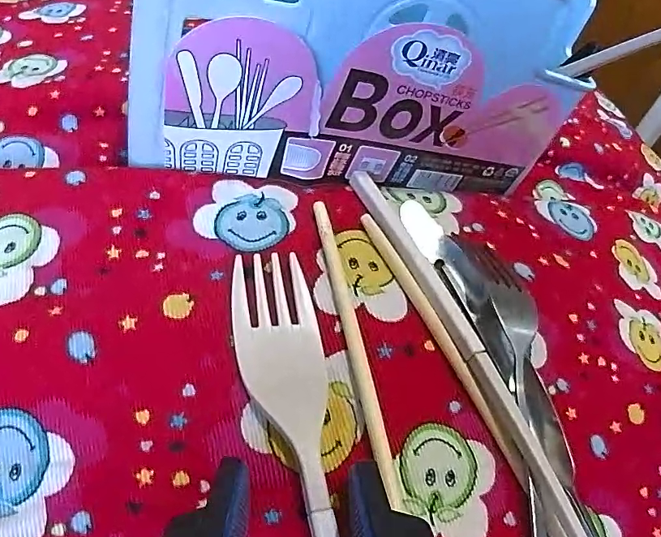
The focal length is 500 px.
Q: Is the point at (322, 27) less than 200 mm away from where the picture was taken?
A: yep
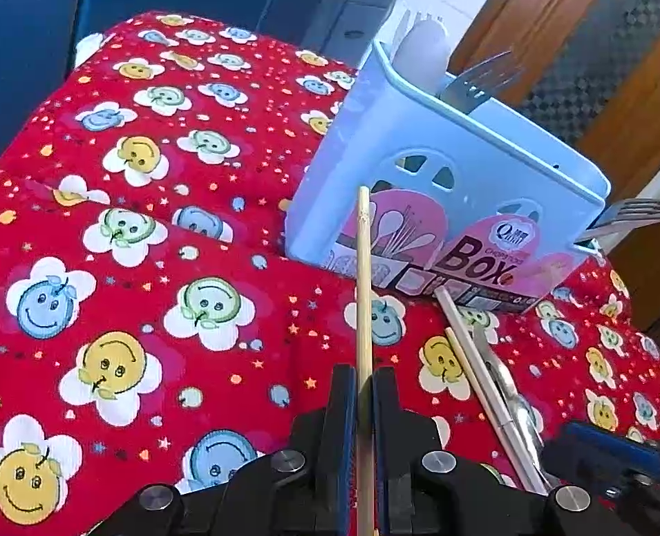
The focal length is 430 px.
Q: Is the point at (207, 184) less than 120 mm away from where the picture was taken?
A: nope
